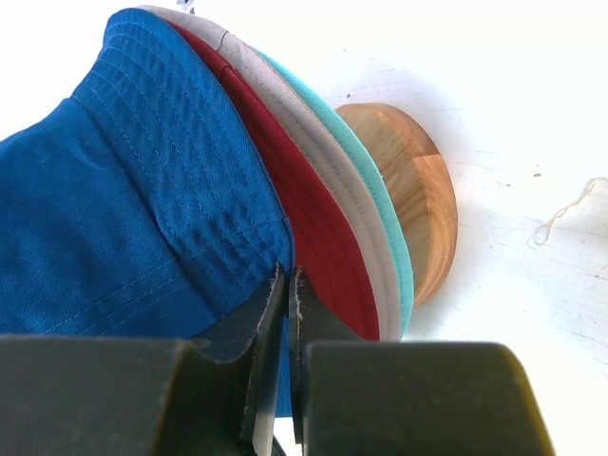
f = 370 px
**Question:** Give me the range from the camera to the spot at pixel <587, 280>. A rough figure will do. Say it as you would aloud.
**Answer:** sixteen centimetres

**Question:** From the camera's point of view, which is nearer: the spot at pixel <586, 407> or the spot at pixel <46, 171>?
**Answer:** the spot at pixel <46, 171>

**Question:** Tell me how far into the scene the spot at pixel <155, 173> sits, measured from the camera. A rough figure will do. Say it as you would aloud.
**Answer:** fourteen centimetres

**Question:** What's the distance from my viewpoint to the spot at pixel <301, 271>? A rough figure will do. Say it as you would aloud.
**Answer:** fourteen centimetres

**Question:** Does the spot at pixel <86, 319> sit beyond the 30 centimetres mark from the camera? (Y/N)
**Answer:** N

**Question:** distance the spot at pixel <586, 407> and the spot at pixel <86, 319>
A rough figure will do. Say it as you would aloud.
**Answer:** twenty-two centimetres

